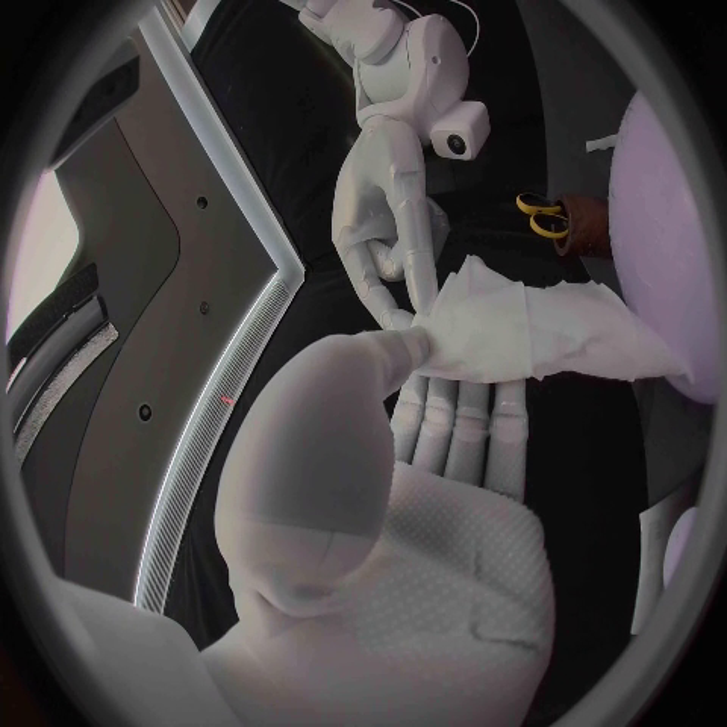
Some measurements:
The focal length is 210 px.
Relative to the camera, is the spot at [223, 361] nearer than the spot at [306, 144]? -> Nope
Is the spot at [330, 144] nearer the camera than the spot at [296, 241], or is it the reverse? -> The spot at [330, 144]
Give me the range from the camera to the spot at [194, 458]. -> About 1.000 meters
